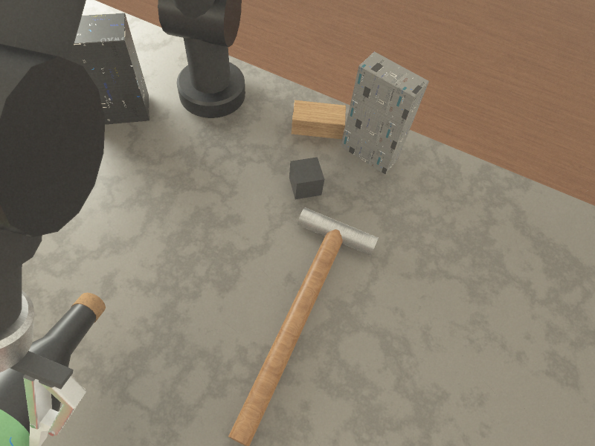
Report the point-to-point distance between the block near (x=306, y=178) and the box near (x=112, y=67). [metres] 0.309 meters
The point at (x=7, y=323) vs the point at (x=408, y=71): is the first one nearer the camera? yes
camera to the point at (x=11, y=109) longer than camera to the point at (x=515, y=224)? no
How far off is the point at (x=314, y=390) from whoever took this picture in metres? 0.544 meters
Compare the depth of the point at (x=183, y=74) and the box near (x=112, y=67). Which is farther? the point at (x=183, y=74)
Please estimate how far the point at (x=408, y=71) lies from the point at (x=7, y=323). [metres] 0.515 meters
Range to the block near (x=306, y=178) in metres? 0.650 meters
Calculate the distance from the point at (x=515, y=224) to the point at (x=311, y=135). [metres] 0.337 meters
